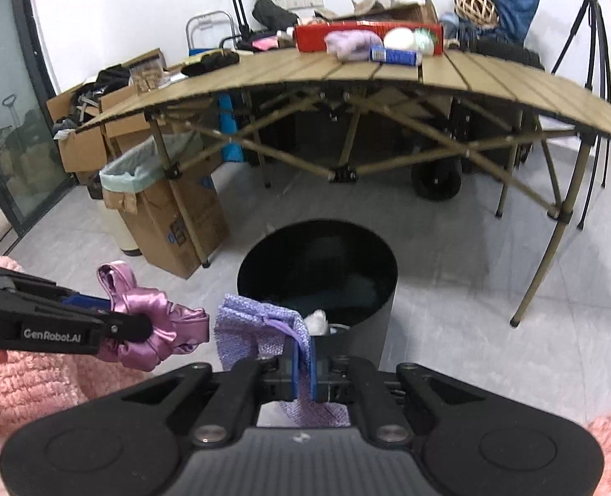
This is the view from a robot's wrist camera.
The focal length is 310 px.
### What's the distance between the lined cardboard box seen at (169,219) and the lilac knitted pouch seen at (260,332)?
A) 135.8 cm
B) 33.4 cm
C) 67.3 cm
C)

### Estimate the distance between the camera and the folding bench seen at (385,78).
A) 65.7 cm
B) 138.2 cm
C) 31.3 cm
C)

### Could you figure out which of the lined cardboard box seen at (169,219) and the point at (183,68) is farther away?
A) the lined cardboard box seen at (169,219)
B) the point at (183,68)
A)

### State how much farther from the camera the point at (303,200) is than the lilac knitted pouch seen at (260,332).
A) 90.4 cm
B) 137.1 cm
A)

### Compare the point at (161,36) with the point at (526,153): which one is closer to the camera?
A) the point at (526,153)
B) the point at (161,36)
A)

